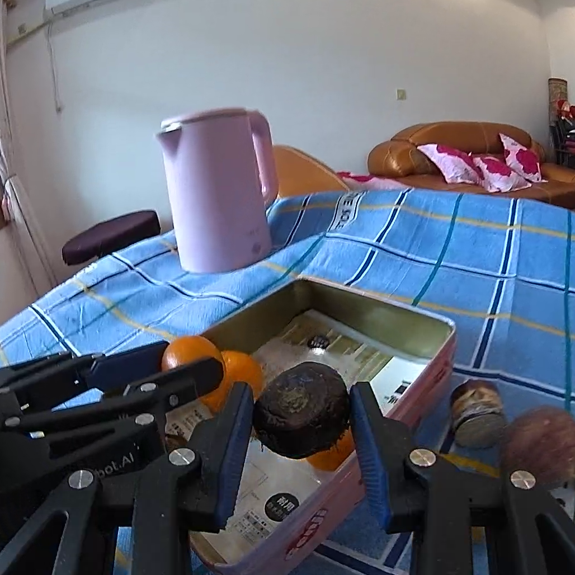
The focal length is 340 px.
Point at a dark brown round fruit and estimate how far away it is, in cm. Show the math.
Location: (301, 413)
Edges: (257, 436), (346, 388)
Size in the image = sqrt((346 - 257)**2 + (436 - 388)**2) = 101 px
Physical size ~ 3.5 cm
Depth = focal length * physical size / size in the image = 340 * 3.5 / 101 = 11.8 cm
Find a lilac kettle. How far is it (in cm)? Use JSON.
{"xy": [217, 155], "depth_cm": 38.8}
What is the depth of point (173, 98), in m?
1.827
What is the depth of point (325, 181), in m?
1.157
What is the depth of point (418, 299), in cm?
32.5
